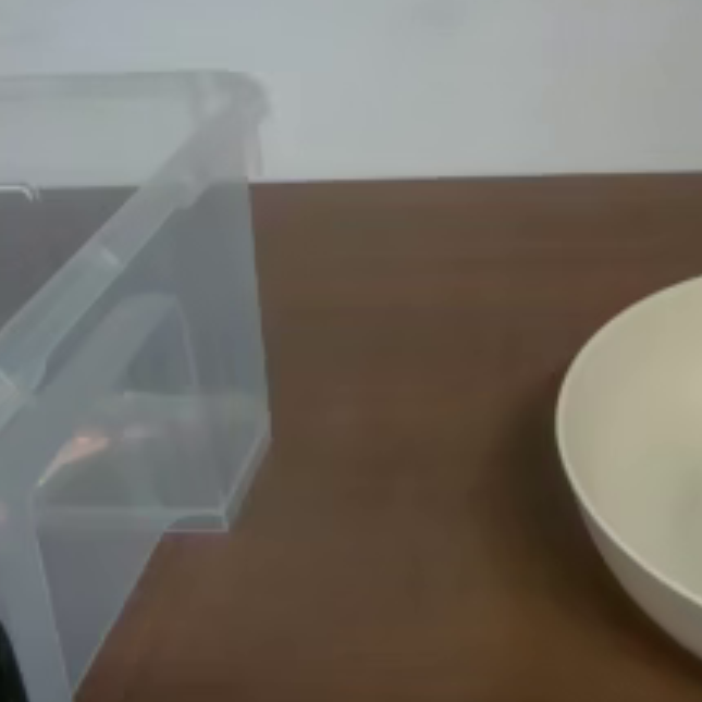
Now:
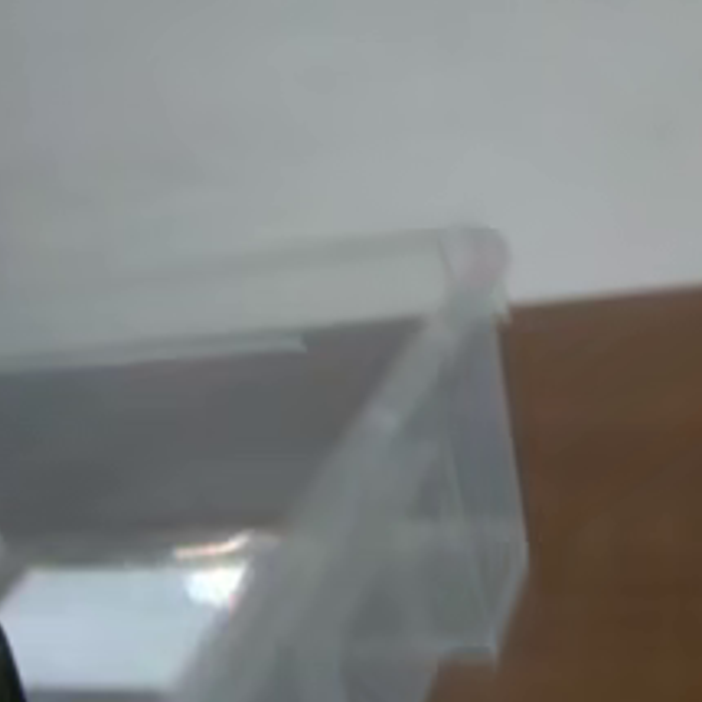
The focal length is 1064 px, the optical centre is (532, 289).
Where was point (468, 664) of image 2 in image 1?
[195, 536]
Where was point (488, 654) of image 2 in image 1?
[218, 527]
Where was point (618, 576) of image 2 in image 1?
[363, 454]
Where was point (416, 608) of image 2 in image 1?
[138, 474]
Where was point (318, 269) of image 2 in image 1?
[50, 105]
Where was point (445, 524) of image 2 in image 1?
[177, 387]
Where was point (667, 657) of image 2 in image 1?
[405, 534]
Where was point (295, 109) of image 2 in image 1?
out of view
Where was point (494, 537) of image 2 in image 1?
[233, 407]
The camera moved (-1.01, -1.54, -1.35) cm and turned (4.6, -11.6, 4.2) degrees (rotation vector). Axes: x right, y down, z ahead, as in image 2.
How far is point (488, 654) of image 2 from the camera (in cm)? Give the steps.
In image 1: (218, 527)
Lens distortion: small
Corrected for the turn = (218, 527) rotated by (-4.6, 11.6, -4.2) degrees = (458, 623)
Parallax in y = 623 − 654 = -31 px
Pixels from centre = 623 − 289 = 334 px
Depth = (focal length × move down − pixels from centre × move ahead) / parallax = (1064 × (-1.54) − 334 × (-1.35)) / (-31) = (-1638.56 − (-450.9)) / (-31) = -1187.66 / (-31) = 38.3 cm
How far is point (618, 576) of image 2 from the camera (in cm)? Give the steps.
In image 1: (363, 454)
Lens distortion: small
Corrected for the turn = (363, 454) rotated by (-4.6, 11.6, -4.2) degrees = (595, 545)
Parallax in y = 545 − 576 = -31 px
Pixels from centre = 545 − 289 = 256 px
Depth = (focal length × move down − pixels from centre × move ahead) / parallax = (1064 × (-1.54) − 256 × (-1.35)) / (-31) = (-1638.56 − (-345.6)) / (-31) = -1292.96 / (-31) = 41.7 cm
